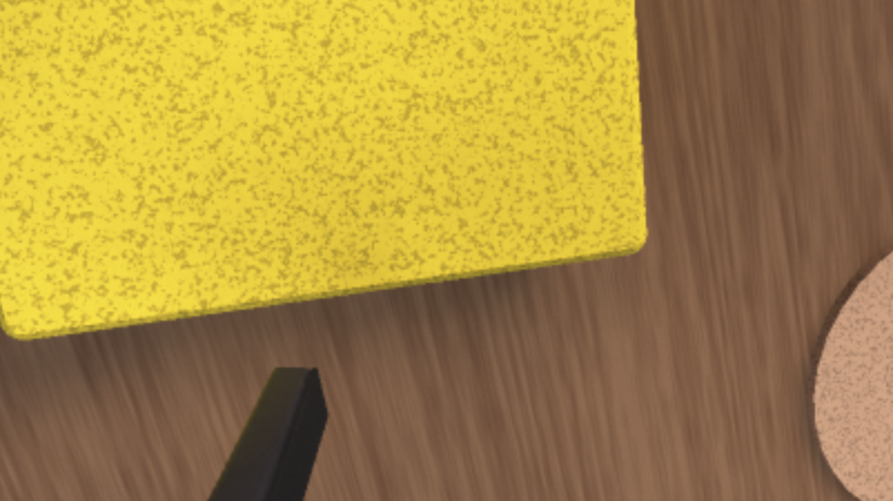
Horizontally, the sponge is offset from the gripper to the left.
Horizontally, the spot at <41, 199> is offset from the gripper to the left.
Taken left-right from the claw, the spot at <591, 441> is located 0.2 in to the left.
In the pointing direction, the distance still to close between the jaws and the spot at <591, 441> is 2.0 in.
